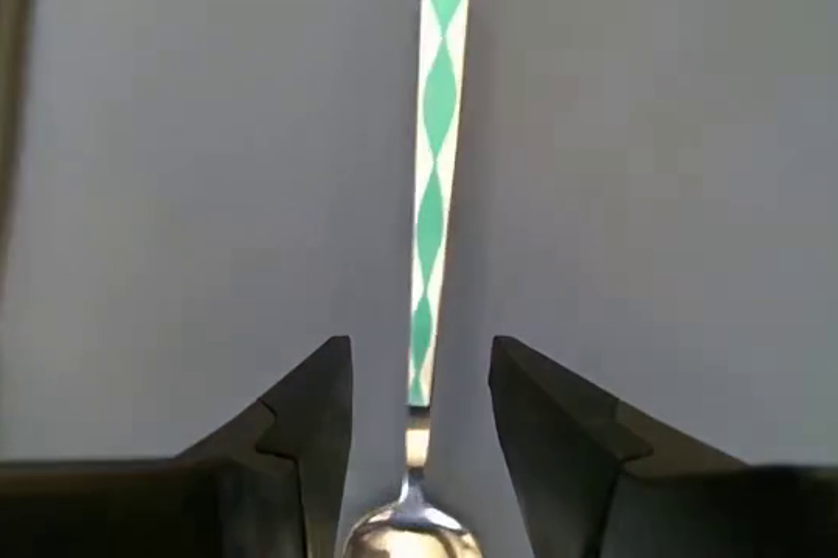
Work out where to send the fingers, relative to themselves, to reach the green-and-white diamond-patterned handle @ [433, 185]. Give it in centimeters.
0.4 right, 3.1 up and 3.8 forward
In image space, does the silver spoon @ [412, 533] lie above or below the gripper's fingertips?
below
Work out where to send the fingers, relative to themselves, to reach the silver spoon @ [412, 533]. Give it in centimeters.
0.1 left, 5.8 down and 0.8 forward
